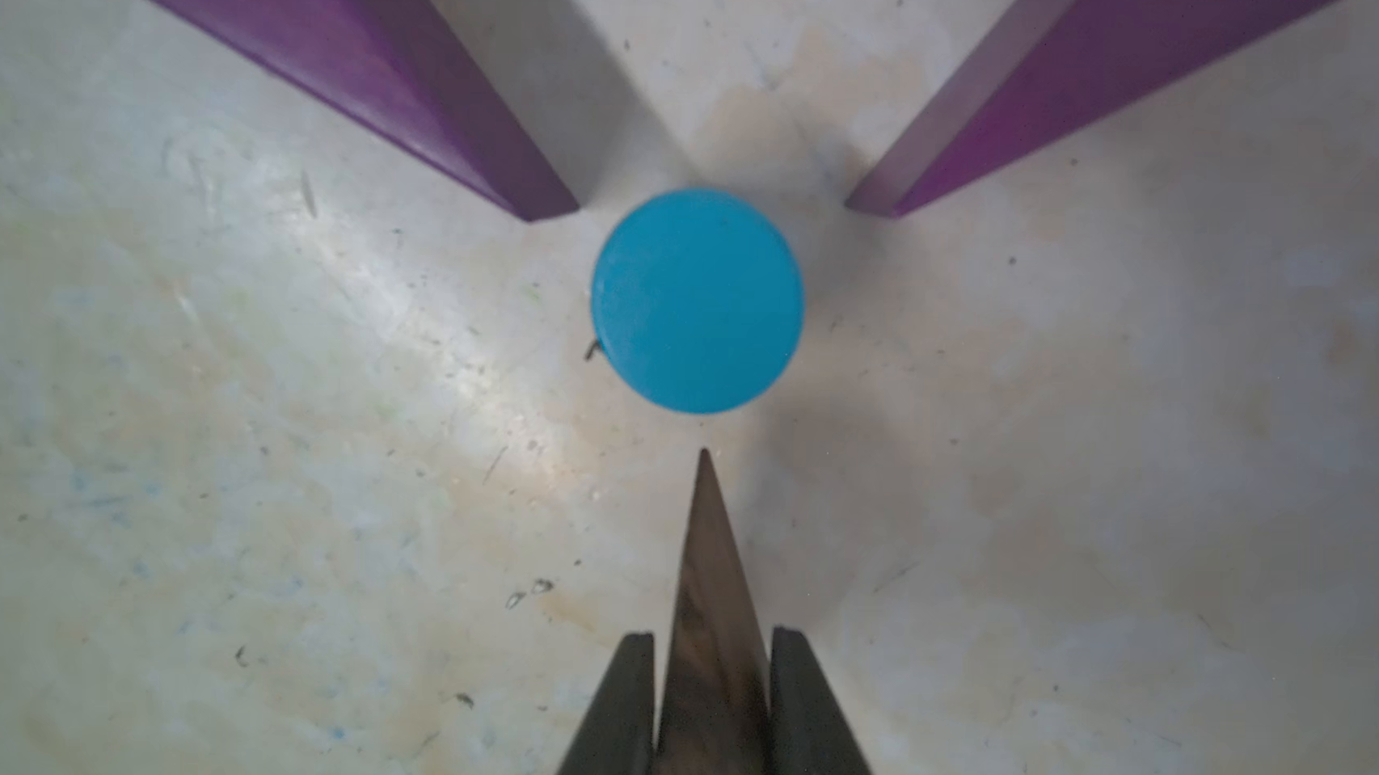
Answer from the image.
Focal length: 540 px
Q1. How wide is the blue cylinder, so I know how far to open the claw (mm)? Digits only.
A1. 29

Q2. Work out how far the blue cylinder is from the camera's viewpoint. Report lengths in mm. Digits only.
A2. 73

